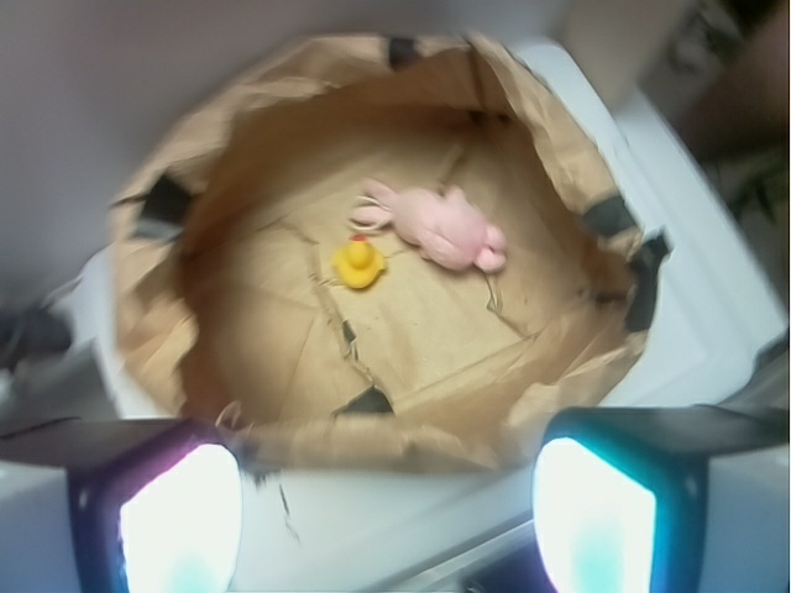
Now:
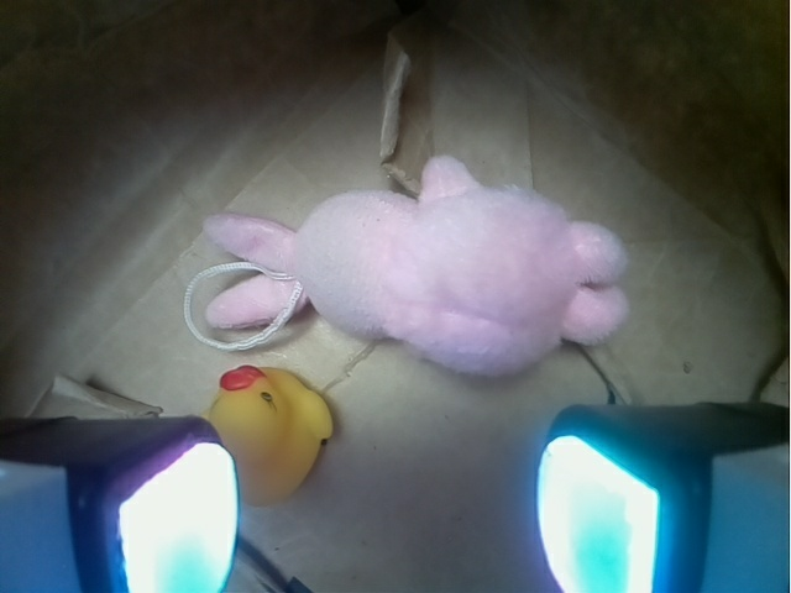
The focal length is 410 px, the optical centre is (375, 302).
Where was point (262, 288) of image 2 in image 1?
[376, 211]
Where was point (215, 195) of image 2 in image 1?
[369, 169]
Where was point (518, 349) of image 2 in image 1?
[455, 255]
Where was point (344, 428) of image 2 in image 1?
[388, 272]
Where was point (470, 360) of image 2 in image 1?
[439, 254]
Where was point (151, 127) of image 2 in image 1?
[356, 133]
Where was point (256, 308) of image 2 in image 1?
[371, 217]
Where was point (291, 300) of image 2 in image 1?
[386, 219]
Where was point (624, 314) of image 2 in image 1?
[500, 264]
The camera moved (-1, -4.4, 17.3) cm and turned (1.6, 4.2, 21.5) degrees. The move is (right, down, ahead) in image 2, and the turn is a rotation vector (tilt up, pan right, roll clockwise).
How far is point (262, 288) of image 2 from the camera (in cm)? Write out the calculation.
In image 1: (376, 211)
Lens distortion: small
Without the rotation = (376, 211) rotated by (-1.6, -4.2, -21.5) degrees = (315, 234)
Parallax in y = 234 - 288 = -54 px
Pixels from centre = 234 - 302 = -68 px
Depth = (focal length * move down - pixels from centre * move ahead) / parallax = (410 * (-4.4) - (-68) * 17.3) / (-54) = (-1804 - (-1176.4)) / (-54) = -627.6 / (-54) = 11.6 cm
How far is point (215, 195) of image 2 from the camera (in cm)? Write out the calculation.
In image 1: (369, 169)
Lens distortion: small
Without the rotation = (369, 169) rotated by (-1.6, -4.2, -21.5) degrees = (293, 197)
Parallax in x = 293 - 215 = 78 px
Pixels from centre = 293 - 375 = -82 px
Depth = (focal length * move right - pixels from centre * move ahead) / parallax = (410 * (-1) - (-82) * 17.3) / 78 = (-410 - (-1418.6)) / 78 = 1008.6 / 78 = 12.9 cm
